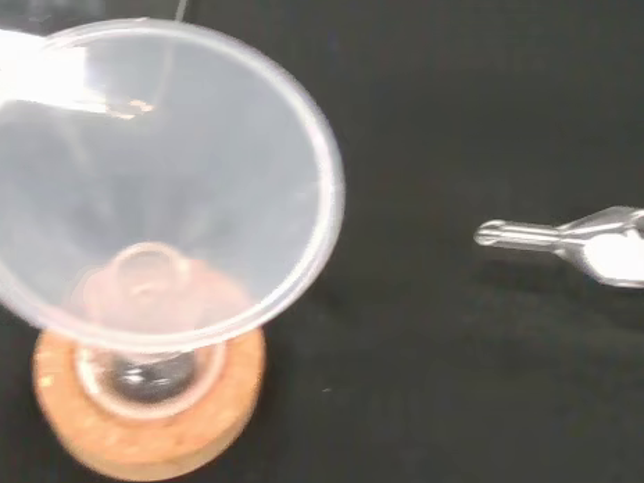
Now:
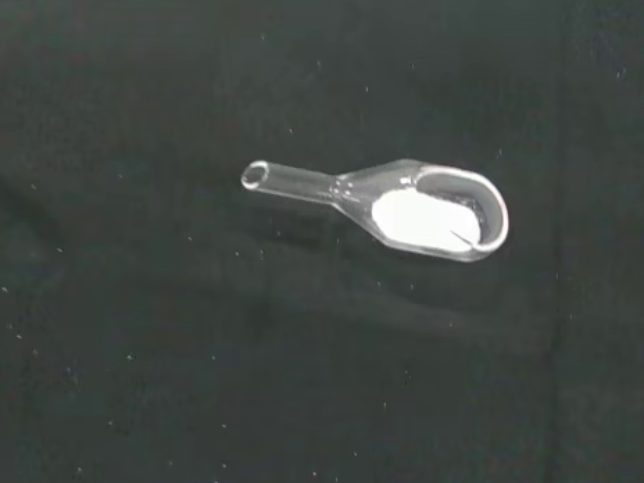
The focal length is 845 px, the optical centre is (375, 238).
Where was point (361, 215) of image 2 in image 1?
[580, 259]
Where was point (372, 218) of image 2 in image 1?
[588, 260]
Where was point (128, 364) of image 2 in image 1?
[417, 405]
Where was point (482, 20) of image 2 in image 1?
[636, 76]
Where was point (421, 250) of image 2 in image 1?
[634, 284]
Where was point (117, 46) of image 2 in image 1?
[348, 132]
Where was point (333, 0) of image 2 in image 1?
[511, 72]
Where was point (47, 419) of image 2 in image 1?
[365, 457]
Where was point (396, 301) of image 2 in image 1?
[618, 332]
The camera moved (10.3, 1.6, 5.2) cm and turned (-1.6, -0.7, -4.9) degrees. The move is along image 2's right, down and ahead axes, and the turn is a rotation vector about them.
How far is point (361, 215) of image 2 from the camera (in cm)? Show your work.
Same point in image 1: (580, 259)
Lens distortion: small
Without the rotation = (580, 259) rotated by (1.6, 0.7, 4.9) degrees = (589, 253)
Disparity in x = 589 - 361 = 228 px
Pixels from centre = 589 - 375 = 214 px
Depth = (focal length * move right - pixels from centre * move ahead) / disparity = (845 * 10.3 - 214 * 5.2) / 228 = (8703.5 - 1112.8) / 228 = 7590.7 / 228 = 33.3 cm
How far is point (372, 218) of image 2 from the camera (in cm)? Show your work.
Same point in image 1: (588, 260)
Lens distortion: small
Without the rotation = (588, 260) rotated by (1.6, 0.7, 4.9) degrees = (597, 255)
Disparity in x = 597 - 372 = 225 px
Pixels from centre = 597 - 375 = 222 px
Depth = (focal length * move right - pixels from centre * move ahead) / disparity = (845 * 10.3 - 222 * 5.2) / 225 = (8703.5 - 1154.4) / 225 = 7549.1 / 225 = 33.6 cm
